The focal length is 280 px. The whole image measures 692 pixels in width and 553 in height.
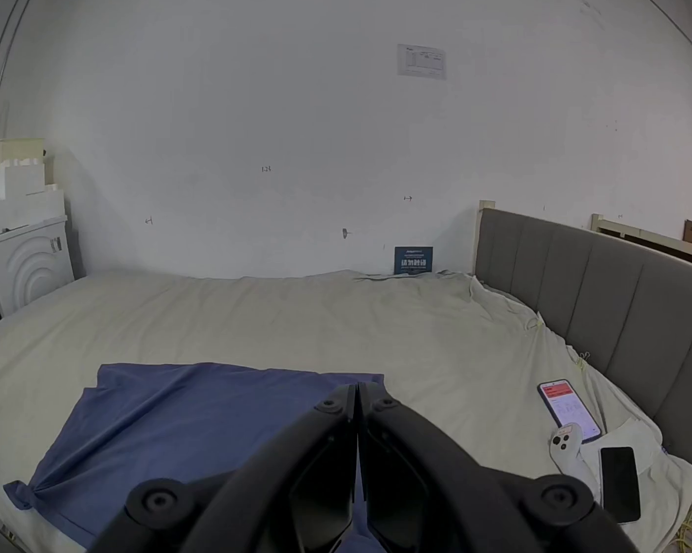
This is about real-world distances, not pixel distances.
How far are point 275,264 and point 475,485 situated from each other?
1.24 m

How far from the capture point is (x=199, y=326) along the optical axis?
0.73 meters

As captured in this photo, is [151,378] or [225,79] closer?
[151,378]

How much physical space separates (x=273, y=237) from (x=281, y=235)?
0.04 m

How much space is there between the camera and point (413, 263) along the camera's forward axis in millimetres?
1240

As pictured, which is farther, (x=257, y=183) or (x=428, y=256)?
(x=428, y=256)

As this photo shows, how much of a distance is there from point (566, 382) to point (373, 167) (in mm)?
1022

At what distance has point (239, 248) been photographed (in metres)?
1.21

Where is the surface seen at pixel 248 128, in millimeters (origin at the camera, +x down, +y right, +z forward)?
(-630, -428, 1044)

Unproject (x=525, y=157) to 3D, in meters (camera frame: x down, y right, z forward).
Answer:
(-0.570, 0.862, 1.081)

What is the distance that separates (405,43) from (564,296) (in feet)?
3.86

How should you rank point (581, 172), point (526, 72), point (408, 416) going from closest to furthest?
1. point (408, 416)
2. point (526, 72)
3. point (581, 172)

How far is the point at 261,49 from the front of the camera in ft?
3.04

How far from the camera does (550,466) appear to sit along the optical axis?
11.34 inches

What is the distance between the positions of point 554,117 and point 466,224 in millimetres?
787

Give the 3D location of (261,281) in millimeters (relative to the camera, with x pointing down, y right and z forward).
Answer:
(23, -344, 1105)

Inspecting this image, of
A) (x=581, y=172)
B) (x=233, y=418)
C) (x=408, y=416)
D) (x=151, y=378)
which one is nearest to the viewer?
(x=408, y=416)

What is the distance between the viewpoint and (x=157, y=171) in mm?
1085

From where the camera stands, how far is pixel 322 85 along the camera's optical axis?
99.3 cm

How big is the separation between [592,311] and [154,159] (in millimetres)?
1719

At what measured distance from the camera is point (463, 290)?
3.093ft

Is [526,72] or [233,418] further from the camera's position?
[526,72]

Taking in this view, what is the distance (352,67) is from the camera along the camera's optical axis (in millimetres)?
966
